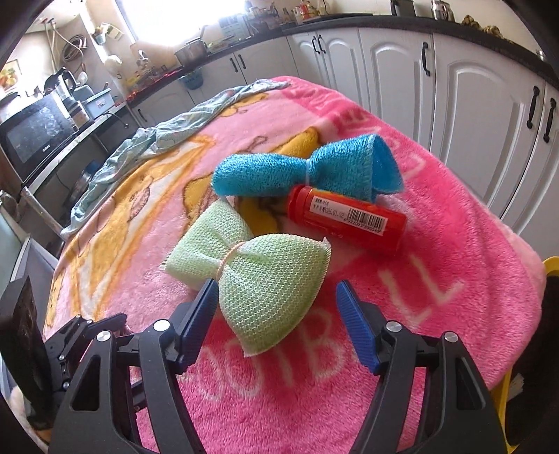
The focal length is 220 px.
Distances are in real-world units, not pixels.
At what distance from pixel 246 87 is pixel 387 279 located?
2.117 feet

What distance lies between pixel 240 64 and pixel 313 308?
1658mm

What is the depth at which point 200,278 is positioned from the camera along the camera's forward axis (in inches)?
5.81

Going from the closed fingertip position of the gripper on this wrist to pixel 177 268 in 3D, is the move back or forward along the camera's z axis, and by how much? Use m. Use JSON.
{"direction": "forward", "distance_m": 0.030}

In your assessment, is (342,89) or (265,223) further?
(342,89)

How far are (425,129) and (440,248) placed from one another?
2.582ft

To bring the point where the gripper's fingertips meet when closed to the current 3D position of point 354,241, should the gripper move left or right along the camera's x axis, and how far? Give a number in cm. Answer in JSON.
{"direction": "right", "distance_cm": 5.3}

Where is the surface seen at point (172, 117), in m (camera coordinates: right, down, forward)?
(-0.782, -0.831, 1.290)

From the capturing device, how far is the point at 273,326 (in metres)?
0.113

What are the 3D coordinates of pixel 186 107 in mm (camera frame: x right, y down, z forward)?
(-665, -892, 1283)

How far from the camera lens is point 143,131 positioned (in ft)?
1.570

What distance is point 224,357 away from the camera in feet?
0.438

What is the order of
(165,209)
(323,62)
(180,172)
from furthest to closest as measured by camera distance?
(323,62), (180,172), (165,209)

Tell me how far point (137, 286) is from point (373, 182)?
0.843 ft

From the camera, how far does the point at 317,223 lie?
157mm

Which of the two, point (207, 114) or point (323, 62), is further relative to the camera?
point (323, 62)

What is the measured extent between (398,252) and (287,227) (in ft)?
0.314

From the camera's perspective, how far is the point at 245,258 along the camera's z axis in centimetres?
13.9

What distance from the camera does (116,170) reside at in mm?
475

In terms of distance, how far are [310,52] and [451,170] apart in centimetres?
111.7

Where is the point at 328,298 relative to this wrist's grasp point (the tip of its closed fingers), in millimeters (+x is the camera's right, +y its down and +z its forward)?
(34, 11, 12)

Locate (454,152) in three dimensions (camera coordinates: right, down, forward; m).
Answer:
(0.634, -0.276, 0.535)

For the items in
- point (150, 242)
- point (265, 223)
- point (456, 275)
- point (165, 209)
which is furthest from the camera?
point (165, 209)

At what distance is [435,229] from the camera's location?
0.454 feet

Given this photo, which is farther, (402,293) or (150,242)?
(150,242)

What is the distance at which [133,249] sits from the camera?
0.242 m

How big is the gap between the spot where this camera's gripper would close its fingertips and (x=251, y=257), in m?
0.027
